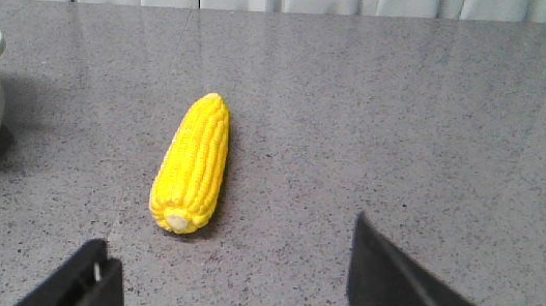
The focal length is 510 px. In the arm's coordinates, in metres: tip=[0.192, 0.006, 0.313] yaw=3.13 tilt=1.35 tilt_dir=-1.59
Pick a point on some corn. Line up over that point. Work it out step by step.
Corn: at (188, 181)
Where the gripper would land: below the image
Offset right in the image ≈ -0.032 m
Offset up in the image ≈ 0.221 m
Image right, in the arm's axes = (cos(yaw), sin(yaw)) = (cos(3.13), sin(3.13)) = (-1.000, 0.012)
Image up, in the arm's axes = (-sin(yaw), cos(yaw)) = (-0.012, -1.000)
Move = offset right × image right + offset up × image up = -0.032 × (-1.000, 0.012) + 0.221 × (-0.012, -1.000) = (0.029, -0.221) m
New position = tip + move = (0.192, 0.006) + (0.029, -0.221) = (0.221, -0.215) m
Distance to move = √(0.029² + (-0.221)²) = 0.223 m
Lined up before the move (within 0.02 m)? 0.223 ≥ 0.02, so no
